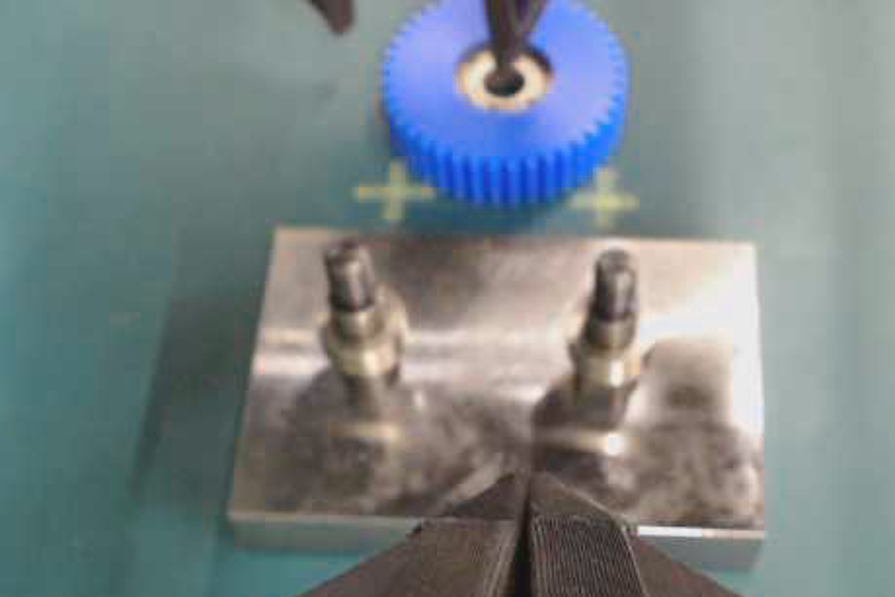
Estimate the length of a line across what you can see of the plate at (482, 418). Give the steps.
Physical span ≈ 15.0 cm
Edges: (248, 380), (763, 406)
Span in pixels = √((763 − 248)² + (406 − 380)²) = 516 px
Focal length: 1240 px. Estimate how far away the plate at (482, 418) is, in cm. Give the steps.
Distance from the camera = focal length × physical span / span in pixels = 1240 × 15.0 / 516 = 36.0 cm
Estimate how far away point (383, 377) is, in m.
0.35
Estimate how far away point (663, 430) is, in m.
0.36
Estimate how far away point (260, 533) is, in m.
0.35
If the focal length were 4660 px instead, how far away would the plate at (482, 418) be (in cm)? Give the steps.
Distance from the camera = focal length × physical span / span in pixels = 4660 × 15.0 / 516 = 135.5 cm
